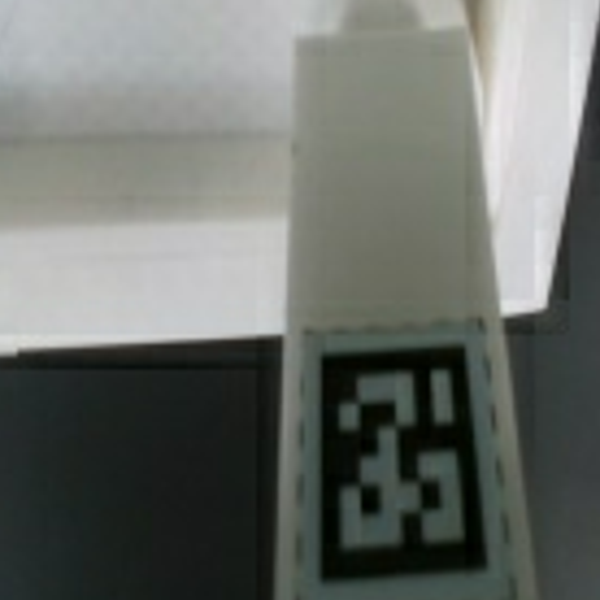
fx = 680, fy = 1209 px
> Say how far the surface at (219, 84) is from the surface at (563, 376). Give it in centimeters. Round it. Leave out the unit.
15
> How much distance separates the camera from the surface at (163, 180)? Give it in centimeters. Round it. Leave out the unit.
22
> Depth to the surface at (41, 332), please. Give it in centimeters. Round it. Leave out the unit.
23
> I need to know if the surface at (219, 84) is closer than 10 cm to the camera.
no
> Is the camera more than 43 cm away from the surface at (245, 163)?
no
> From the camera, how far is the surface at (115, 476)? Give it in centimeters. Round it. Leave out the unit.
30
